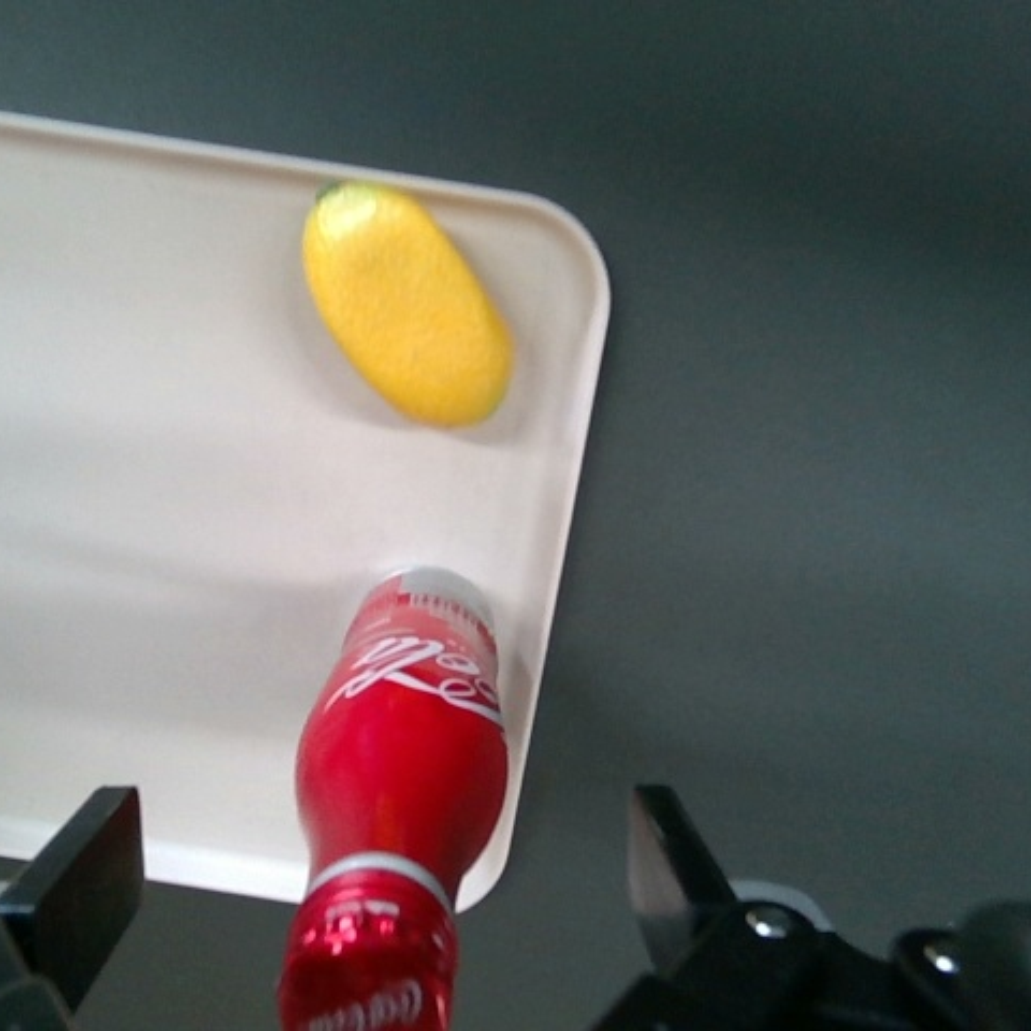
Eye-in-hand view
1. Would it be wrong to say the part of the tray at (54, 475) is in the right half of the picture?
yes
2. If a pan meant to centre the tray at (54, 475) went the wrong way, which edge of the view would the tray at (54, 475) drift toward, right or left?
left
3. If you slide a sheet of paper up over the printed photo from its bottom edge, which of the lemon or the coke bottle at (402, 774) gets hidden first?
the coke bottle
